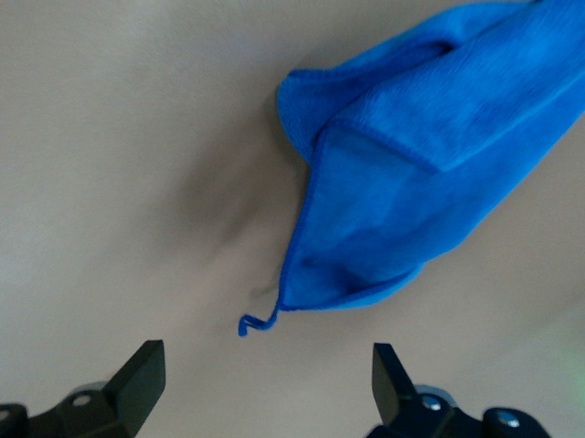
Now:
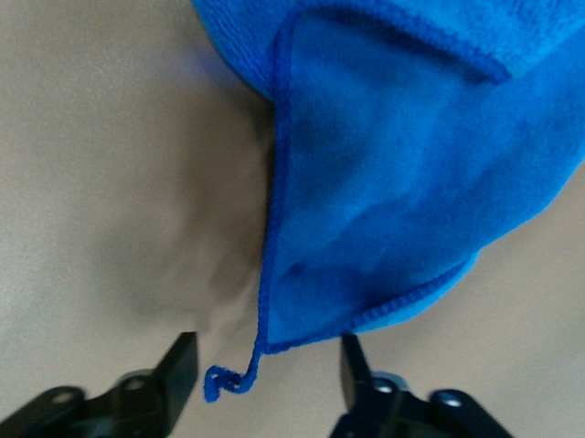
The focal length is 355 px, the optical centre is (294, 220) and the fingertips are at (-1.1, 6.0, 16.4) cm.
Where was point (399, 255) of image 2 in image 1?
[371, 262]
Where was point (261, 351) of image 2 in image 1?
[279, 309]
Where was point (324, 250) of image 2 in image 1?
[325, 253]
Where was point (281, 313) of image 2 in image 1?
[293, 289]
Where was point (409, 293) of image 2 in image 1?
[373, 287]
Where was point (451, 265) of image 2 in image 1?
[400, 272]
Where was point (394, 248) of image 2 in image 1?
[368, 257]
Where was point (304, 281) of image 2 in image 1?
[310, 271]
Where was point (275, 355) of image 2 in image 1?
[287, 312]
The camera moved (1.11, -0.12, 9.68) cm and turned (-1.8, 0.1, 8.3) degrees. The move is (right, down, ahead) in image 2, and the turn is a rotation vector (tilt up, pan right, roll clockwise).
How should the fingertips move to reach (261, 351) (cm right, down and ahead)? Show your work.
Same point in image 1: (279, 309)
Lens distortion: small
With the camera's turn undone = (279, 309) rotated by (1.8, -0.1, -8.3) degrees = (291, 299)
Disparity in y = 299 - 351 = -52 px
Pixels from centre = 299 - 220 = 79 px
Depth = (focal length * move down - pixels from centre * move ahead) / disparity = (355 * (-0.12) - 79 * 9.68) / (-52) = (-42.6 - 764.72) / (-52) = -807.32 / (-52) = 15.5 cm
Right of the camera = (x - centre x) * depth / focal length = (261 - 294) * 15.5 / 355 = -1.4 cm
Down from the camera = (y - centre y) * depth / focal length = (351 - 220) * 15.5 / 355 = 5.7 cm
Offset = (right, down, depth) - fingertips = (-1.4, 5.7, 15.5) - (-1.1, 6.0, 16.4) = (-0.3, -0.3, -0.9) cm
Is that point where the fingertips would close? yes
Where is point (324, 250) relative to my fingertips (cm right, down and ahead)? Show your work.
Same point in image 1: (325, 253)
Lens distortion: small
With the camera's turn undone = (325, 253) rotated by (1.8, -0.1, -8.3) degrees = (328, 237)
Disparity in y = 237 - 250 = -13 px
Pixels from centre = 237 - 220 = 17 px
Depth = (focal length * move down - pixels from centre * move ahead) / disparity = (355 * (-0.12) - 17 * 9.68) / (-13) = (-42.6 - 164.56) / (-13) = -207.16 / (-13) = 15.9 cm
Right of the camera = (x - centre x) * depth / focal length = (324 - 294) * 15.9 / 355 = 1.3 cm
Down from the camera = (y - centre y) * depth / focal length = (250 - 220) * 15.9 / 355 = 1.3 cm
Offset = (right, down, depth) - fingertips = (1.3, 1.3, 15.9) - (-1.1, 6.0, 16.4) = (2.4, -4.7, -0.5) cm
Is that point where the fingertips would close? no
